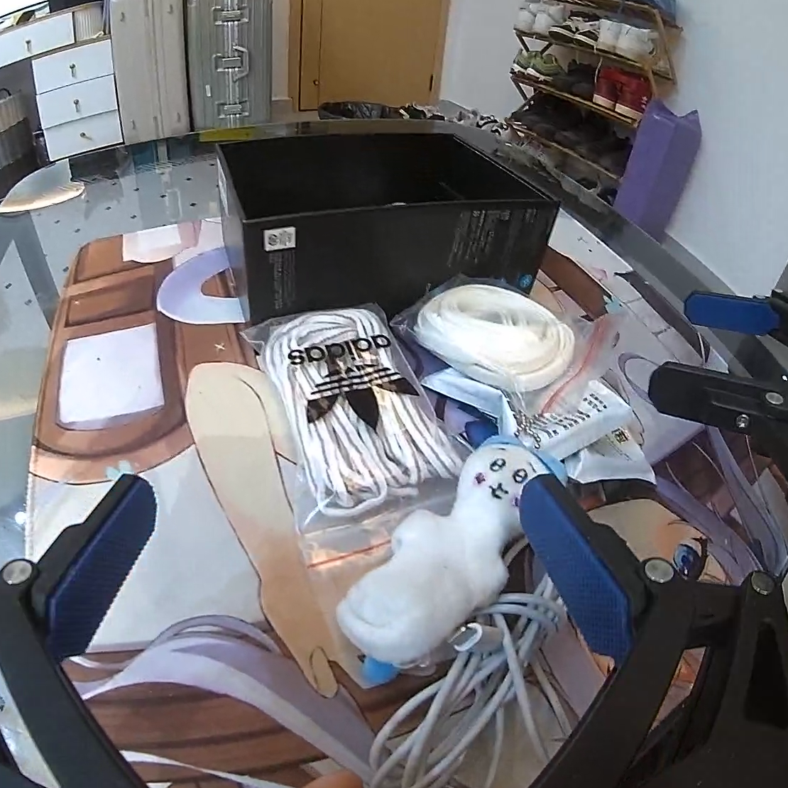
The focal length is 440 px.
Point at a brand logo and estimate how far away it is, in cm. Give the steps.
Location: (363, 344)
Edges: (288, 358), (390, 341)
Size in pixels = sqrt((390 - 288)**2 + (358 - 341)**2) = 103 px
Real size ~ 4.6 cm
Distance = focal length * real size / size in pixels = 440 * 4.6 / 103 = 19.7 cm
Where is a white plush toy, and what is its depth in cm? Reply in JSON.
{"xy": [446, 568], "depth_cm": 10.7}
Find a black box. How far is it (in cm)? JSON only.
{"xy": [327, 219], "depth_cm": 17.8}
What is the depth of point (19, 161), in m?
1.40
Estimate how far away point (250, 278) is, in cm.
18.5
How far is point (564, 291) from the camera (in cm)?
28.1
